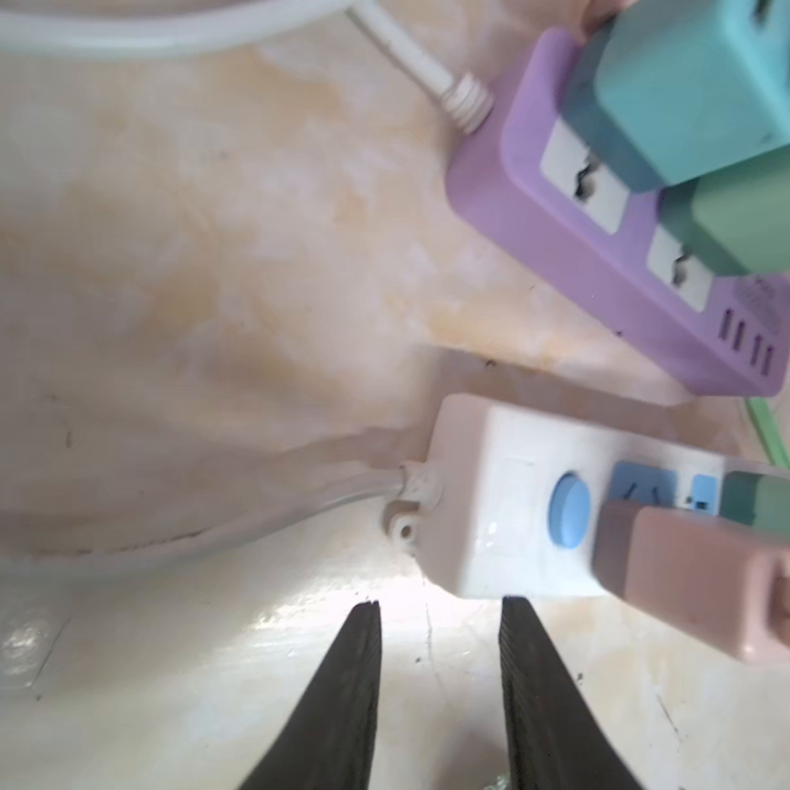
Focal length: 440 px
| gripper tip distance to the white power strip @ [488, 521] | 0.03 m |
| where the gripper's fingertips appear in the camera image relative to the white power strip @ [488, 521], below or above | below |
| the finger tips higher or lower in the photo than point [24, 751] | higher |
